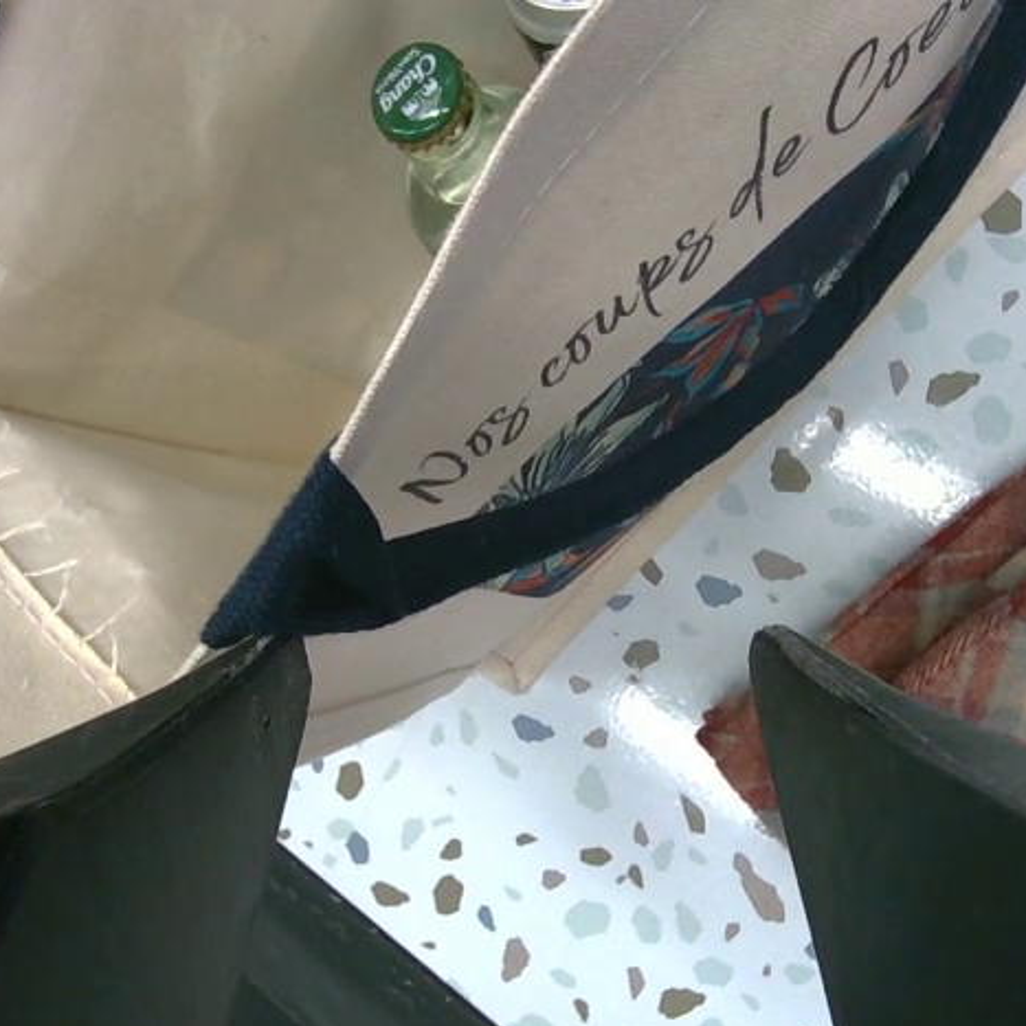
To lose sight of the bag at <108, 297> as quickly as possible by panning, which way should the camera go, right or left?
right
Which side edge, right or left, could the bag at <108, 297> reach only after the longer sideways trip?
right
